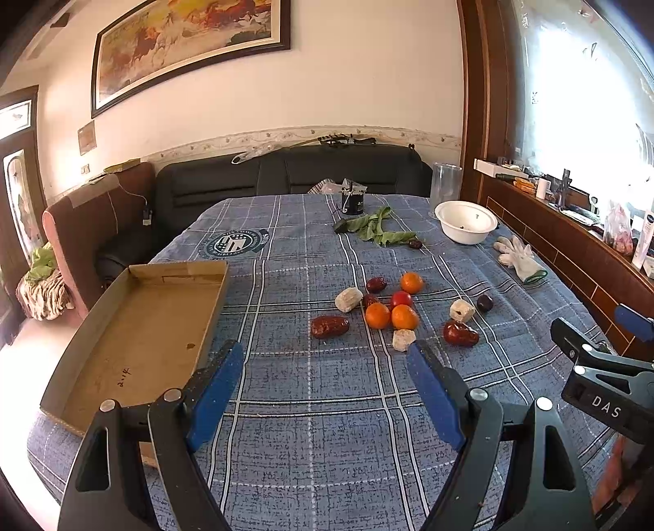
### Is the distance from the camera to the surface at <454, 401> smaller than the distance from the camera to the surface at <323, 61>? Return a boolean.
True

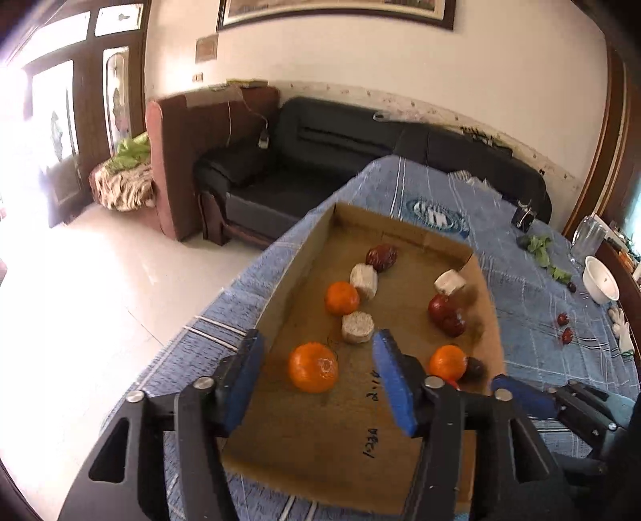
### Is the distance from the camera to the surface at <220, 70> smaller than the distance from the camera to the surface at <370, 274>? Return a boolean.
False

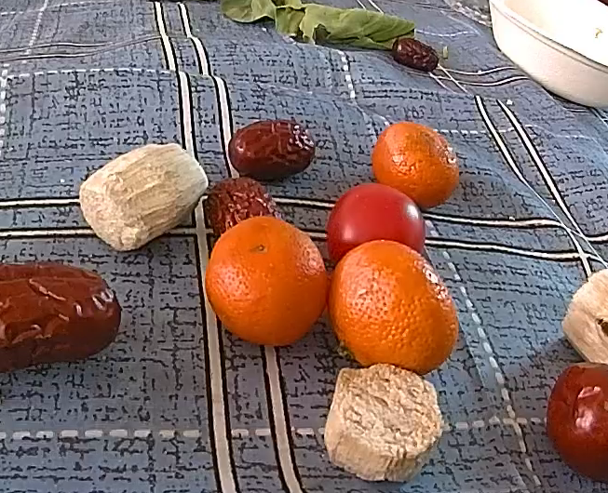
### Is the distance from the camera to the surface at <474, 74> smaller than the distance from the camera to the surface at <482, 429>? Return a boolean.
False

